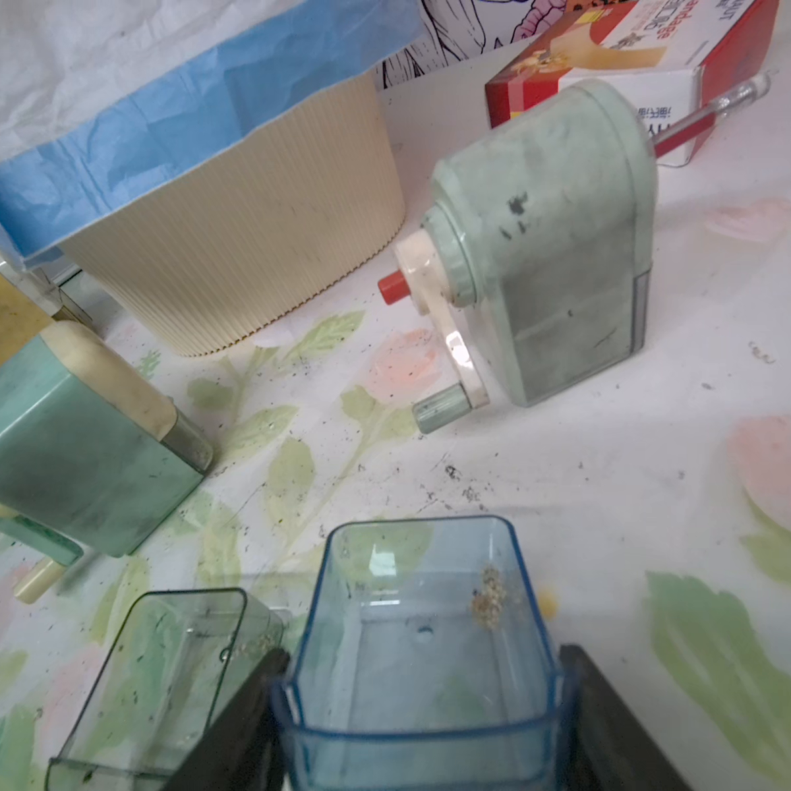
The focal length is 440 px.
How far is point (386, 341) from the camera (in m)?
0.237
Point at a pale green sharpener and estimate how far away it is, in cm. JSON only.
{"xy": [529, 248], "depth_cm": 13.1}
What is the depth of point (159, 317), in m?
0.264
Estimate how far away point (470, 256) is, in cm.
13.7
